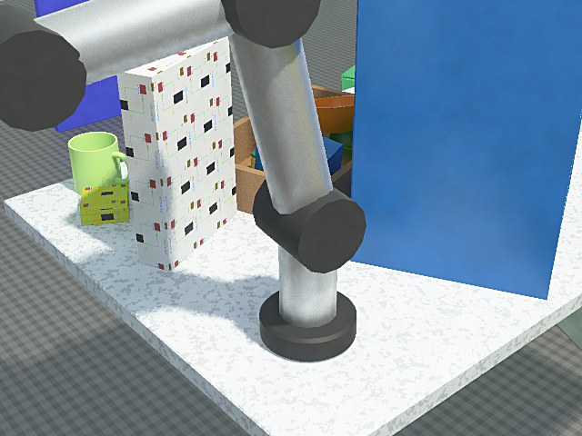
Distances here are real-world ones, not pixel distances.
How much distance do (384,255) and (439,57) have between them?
30.0 centimetres

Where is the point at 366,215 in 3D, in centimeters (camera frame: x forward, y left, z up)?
(112.0, -10.5, 0.3)

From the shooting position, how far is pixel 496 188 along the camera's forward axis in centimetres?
103.1

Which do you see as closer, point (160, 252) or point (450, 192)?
point (450, 192)

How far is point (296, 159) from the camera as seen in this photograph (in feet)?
2.791

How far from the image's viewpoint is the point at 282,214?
90.4 cm

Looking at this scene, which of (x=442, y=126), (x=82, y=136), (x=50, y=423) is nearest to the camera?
(x=442, y=126)

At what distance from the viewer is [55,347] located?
7.444ft

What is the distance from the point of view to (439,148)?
103.3 centimetres

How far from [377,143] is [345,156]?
0.404 meters

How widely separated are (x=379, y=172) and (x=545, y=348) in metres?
1.373

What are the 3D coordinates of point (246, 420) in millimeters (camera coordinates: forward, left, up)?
(901, 49, -225)

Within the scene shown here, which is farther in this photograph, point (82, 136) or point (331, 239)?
point (82, 136)

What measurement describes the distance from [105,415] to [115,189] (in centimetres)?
92.1

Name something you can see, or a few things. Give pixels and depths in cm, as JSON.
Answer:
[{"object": "mug", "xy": [96, 162], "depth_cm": 131.2}]

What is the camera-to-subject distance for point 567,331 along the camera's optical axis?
7.554 ft

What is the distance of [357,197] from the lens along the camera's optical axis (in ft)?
3.648

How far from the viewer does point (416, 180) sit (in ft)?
3.498
